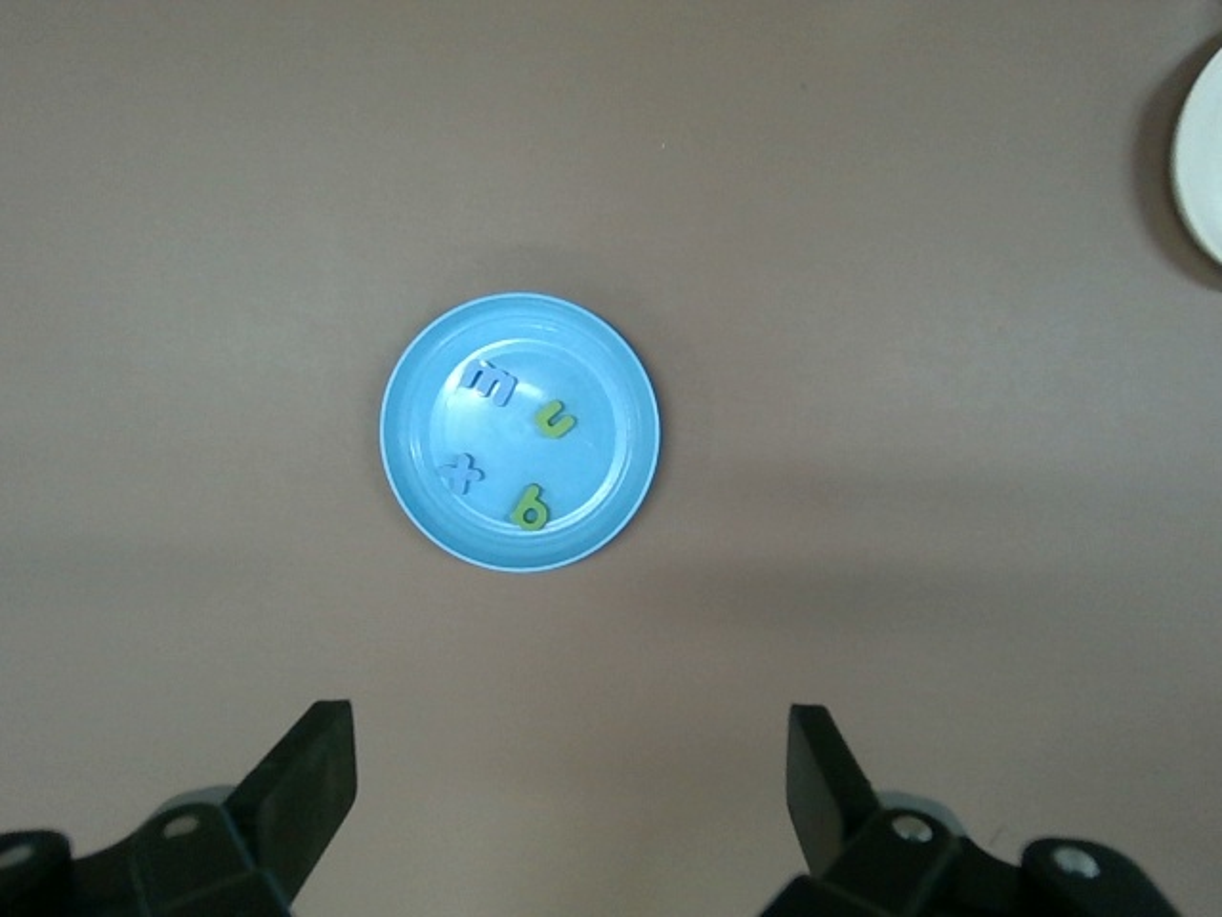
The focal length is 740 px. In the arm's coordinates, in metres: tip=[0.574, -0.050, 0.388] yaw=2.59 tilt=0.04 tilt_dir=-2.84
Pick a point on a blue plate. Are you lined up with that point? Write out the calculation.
Blue plate: pixel (594, 488)
Where the gripper would land: (590, 521)
Offset right in the image ≈ 0.003 m
Offset up in the image ≈ 0.024 m
Image right, in the arm's axes = (cos(yaw), sin(yaw)) = (cos(2.59), sin(2.59)) = (-0.852, 0.524)
Image up, in the arm's axes = (-sin(yaw), cos(yaw)) = (-0.524, -0.852)
Move = offset right * image right + offset up * image up = 0.003 * (-0.852, 0.524) + 0.024 * (-0.524, -0.852) = (-0.015, -0.019) m
Goal = tip + move = (0.574, -0.050) + (-0.015, -0.019) = (0.559, -0.069) m
Distance to move = sqrt((-0.015)^2 + (-0.019)^2) = 0.024 m
Lined up (within 0.02 m)? 0.024 >= 0.02, so no
